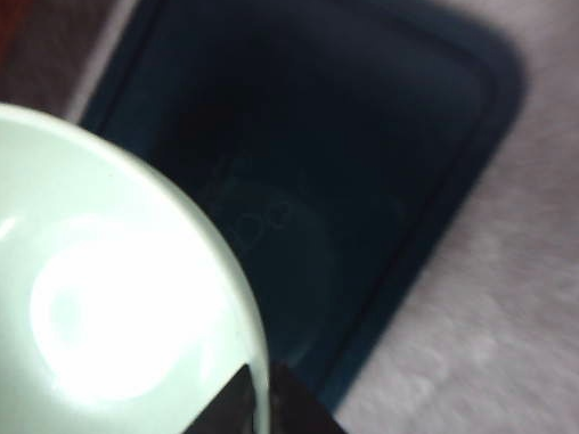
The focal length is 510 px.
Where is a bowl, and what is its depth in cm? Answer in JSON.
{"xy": [37, 328], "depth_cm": 16.9}
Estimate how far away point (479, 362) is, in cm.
20.9
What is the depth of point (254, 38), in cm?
21.4
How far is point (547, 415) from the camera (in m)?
0.205
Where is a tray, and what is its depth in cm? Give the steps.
Position in the image: (343, 169)
Edges: (121, 40), (441, 236)
Size in pixels = sqrt((441 - 121)**2 + (236 - 40)**2) = 375 px
Real size ~ 15.8 cm
Depth = focal length * real size / size in pixels = 510 * 15.8 / 375 = 21.5 cm
